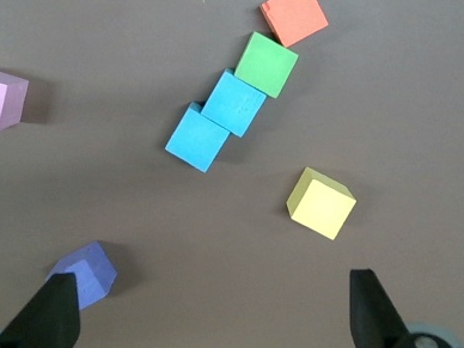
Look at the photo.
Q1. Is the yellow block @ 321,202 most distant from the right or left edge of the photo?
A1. left

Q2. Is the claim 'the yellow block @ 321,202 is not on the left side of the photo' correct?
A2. yes

